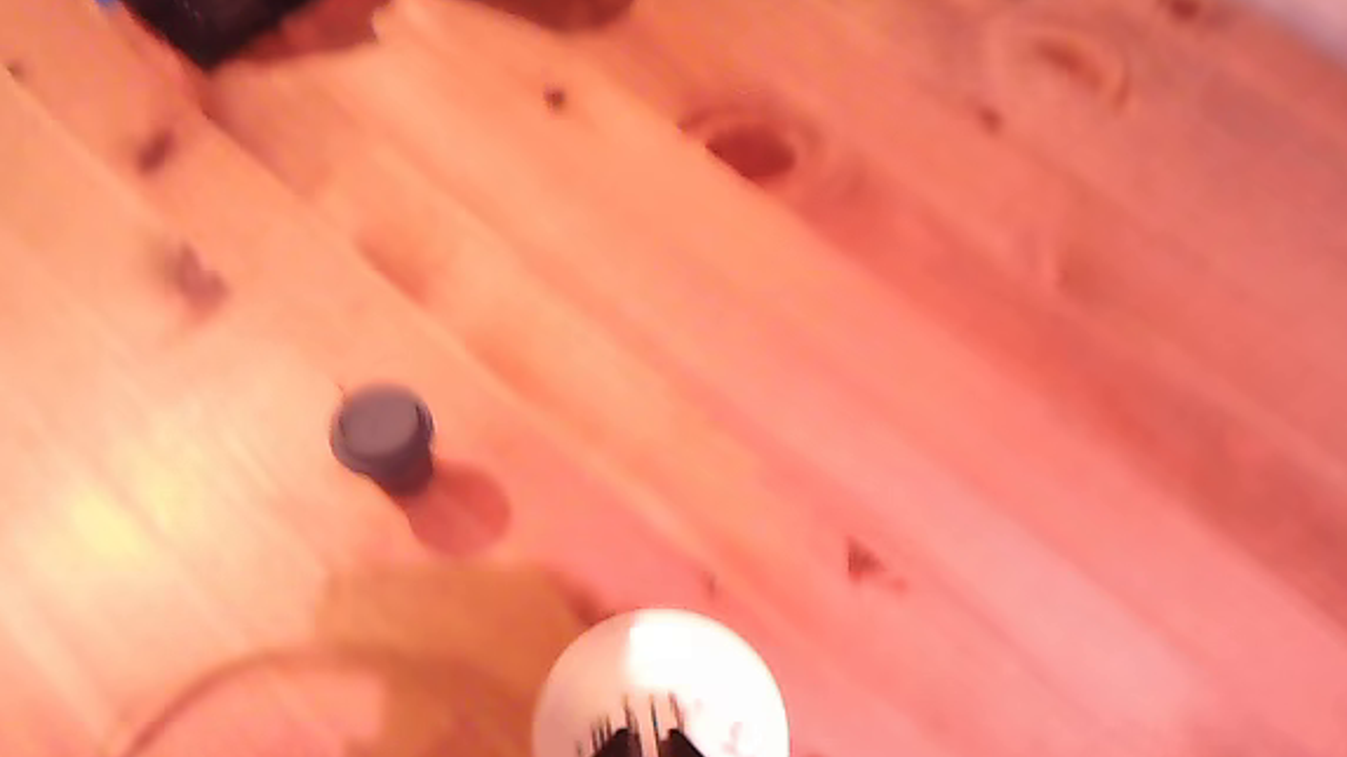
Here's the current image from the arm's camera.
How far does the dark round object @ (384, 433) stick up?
~0.050m
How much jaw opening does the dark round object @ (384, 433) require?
~0.035m
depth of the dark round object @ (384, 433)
~0.371m
